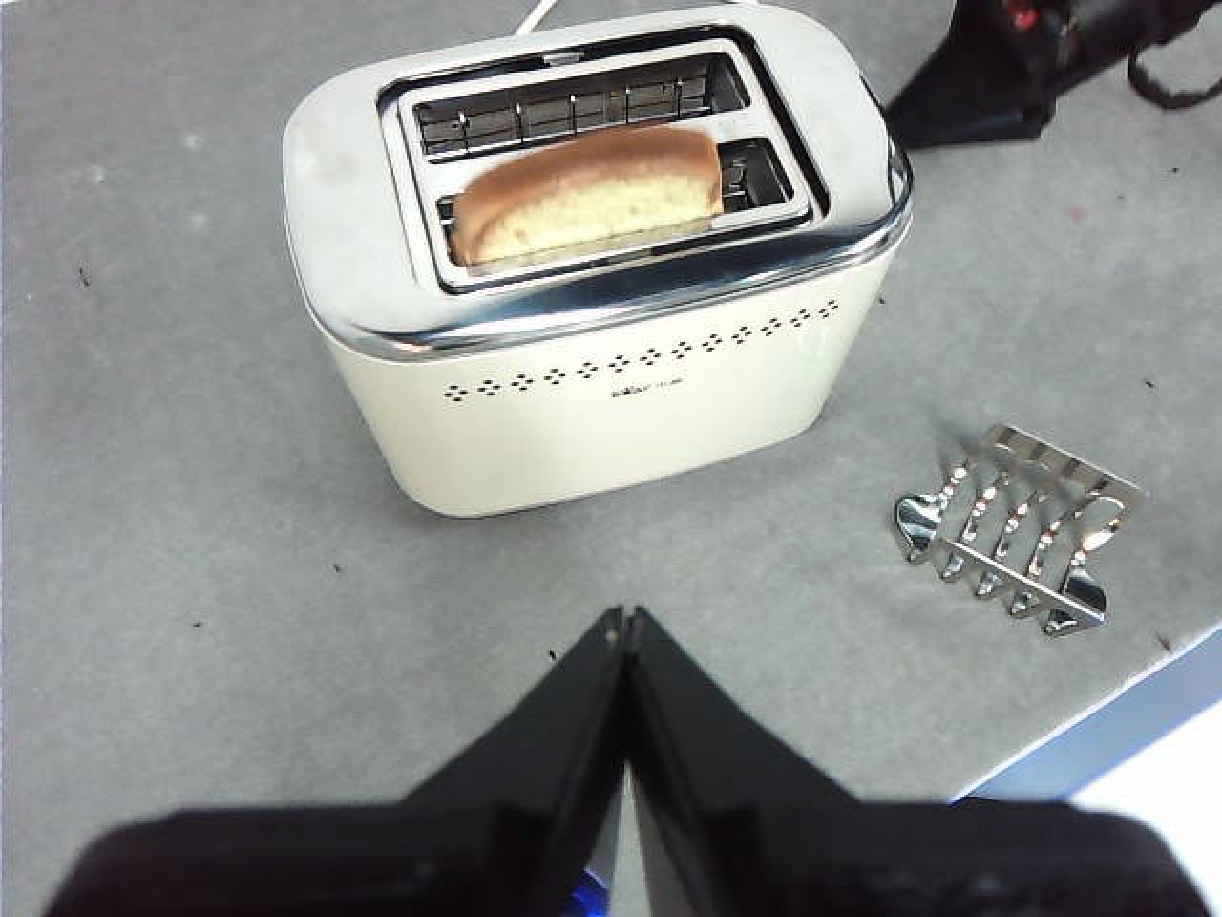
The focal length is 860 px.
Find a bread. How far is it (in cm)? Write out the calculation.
Location: (613, 182)
Edge pixels: (454, 213), (718, 163)
Apparent size = sqrt((718 - 454)**2 + (213 - 163)**2) = 269 px
Real size ~ 10.1 cm
Distance from the camera = focal length * real size / apparent size = 860 * 10.1 / 269 = 32.3 cm
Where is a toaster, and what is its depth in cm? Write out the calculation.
Location: (579, 371)
Edge pixels: (311, 313), (910, 193)
Apparent size = sqrt((910 - 311)**2 + (313 - 193)**2) = 611 px
Real size ~ 23.5 cm
Distance from the camera = focal length * real size / apparent size = 860 * 23.5 / 611 = 33.1 cm
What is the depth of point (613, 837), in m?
0.111
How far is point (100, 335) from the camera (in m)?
0.521
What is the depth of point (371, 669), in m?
0.438
